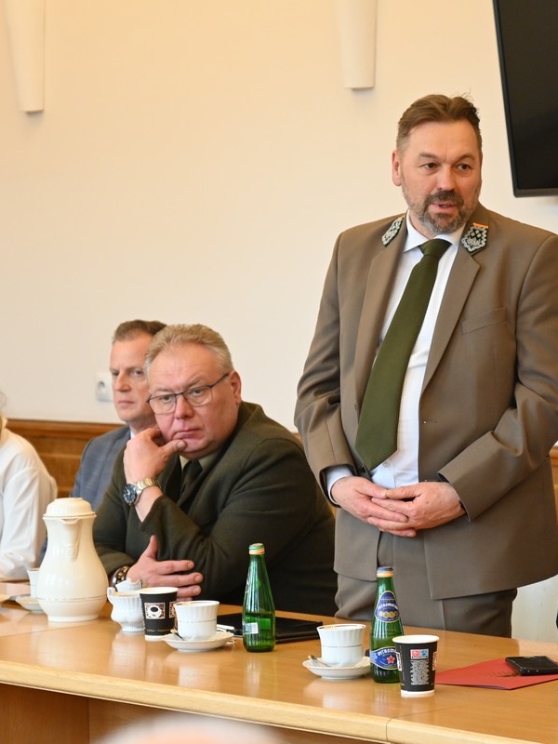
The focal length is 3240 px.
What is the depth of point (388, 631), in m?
5.596
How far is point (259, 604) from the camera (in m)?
6.072
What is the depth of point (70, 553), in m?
6.625
